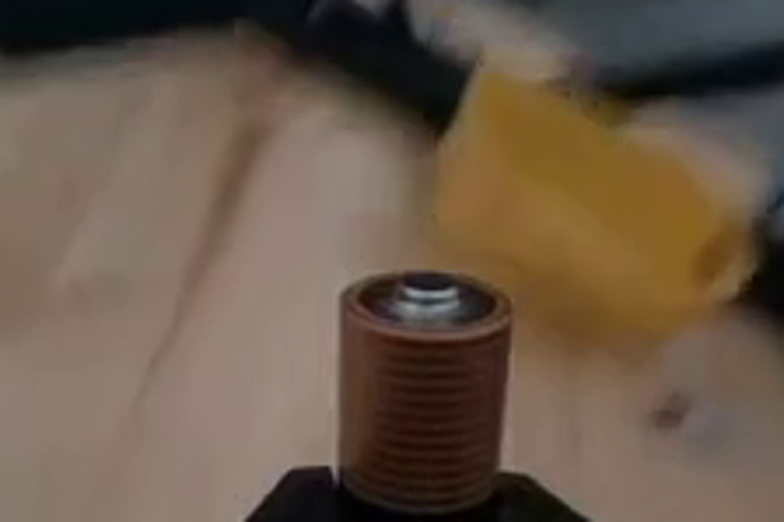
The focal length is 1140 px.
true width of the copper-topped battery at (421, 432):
1.4 centimeters
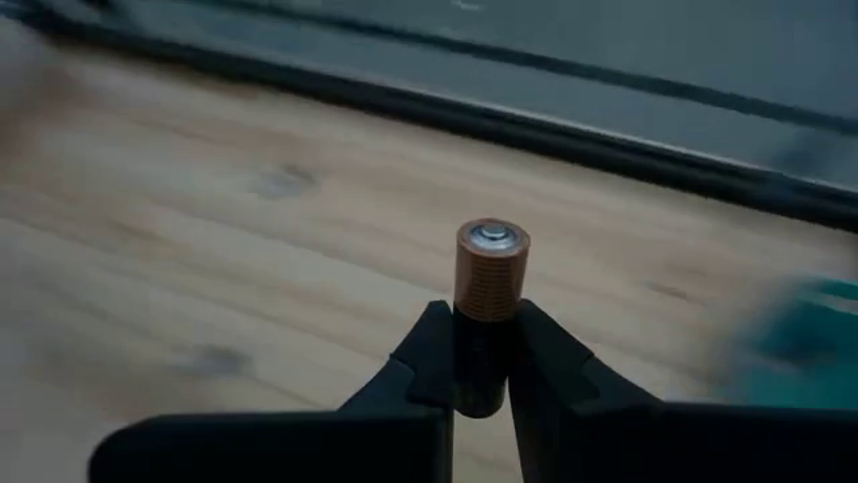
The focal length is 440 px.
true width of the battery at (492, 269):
1.3 centimeters
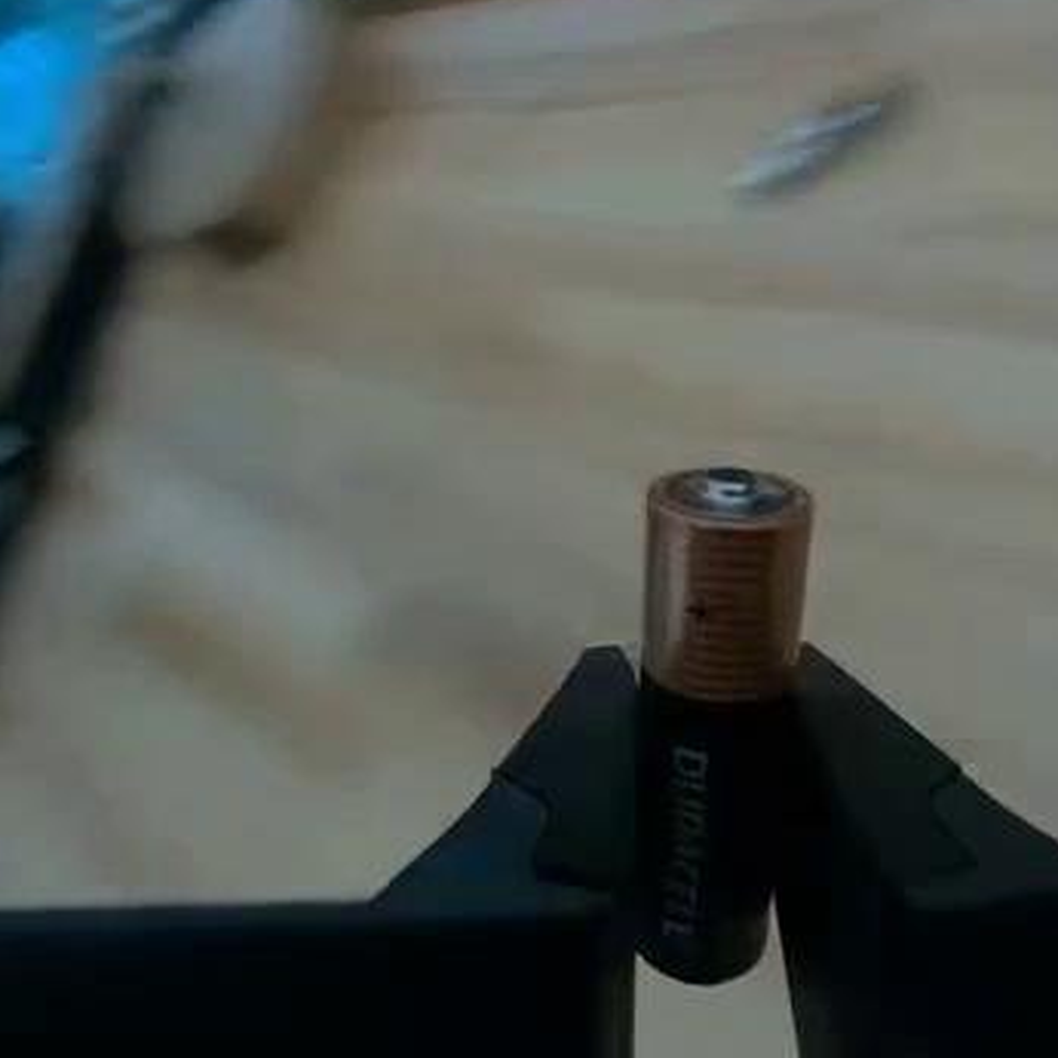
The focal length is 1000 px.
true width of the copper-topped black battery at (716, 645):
1.2 centimeters
